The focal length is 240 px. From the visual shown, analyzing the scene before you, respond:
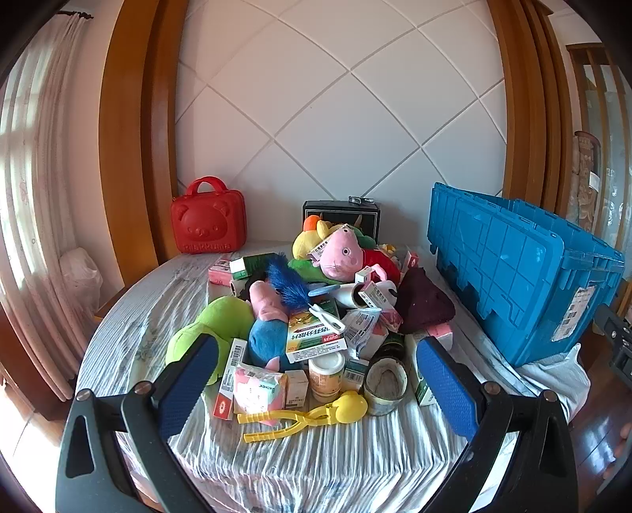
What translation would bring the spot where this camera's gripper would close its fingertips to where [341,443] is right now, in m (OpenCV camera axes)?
(0.035, 0.204, 0.133)

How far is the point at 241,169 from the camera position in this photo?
84.4 centimetres

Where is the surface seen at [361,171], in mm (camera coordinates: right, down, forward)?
(164, -342, 811)

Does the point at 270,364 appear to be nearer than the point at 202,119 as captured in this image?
Yes

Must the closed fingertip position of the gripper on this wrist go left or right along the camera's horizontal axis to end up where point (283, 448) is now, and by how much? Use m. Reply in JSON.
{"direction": "left", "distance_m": 0.043}

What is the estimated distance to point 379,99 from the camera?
0.673 metres

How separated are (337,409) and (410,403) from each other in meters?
0.123

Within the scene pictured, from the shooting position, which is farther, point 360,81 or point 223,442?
point 360,81

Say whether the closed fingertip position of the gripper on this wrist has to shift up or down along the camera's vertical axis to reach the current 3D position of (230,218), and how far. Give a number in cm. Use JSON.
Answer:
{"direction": "up", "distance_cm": 19.8}

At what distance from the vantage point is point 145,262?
882 millimetres

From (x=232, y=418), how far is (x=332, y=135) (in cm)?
84.4

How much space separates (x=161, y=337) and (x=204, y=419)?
24.3cm

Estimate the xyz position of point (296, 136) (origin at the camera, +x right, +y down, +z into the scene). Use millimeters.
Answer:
(-69, -462, 772)

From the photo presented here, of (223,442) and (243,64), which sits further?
(243,64)

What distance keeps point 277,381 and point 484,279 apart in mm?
416

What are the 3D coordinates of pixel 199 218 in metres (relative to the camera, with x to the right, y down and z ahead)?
(-0.405, -0.171, 0.769)

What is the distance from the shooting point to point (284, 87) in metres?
0.680

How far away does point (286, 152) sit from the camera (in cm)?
80.4

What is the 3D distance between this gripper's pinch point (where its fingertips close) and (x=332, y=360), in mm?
204

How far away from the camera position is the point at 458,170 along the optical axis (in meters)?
0.758

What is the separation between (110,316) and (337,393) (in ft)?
1.983

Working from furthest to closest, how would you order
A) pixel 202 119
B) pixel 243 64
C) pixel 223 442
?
1. pixel 202 119
2. pixel 243 64
3. pixel 223 442

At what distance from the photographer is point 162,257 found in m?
0.908

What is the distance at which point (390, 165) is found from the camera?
31.02 inches

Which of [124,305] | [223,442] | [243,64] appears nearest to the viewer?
[223,442]

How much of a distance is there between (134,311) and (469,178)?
1.205 metres

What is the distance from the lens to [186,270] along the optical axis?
0.721 metres
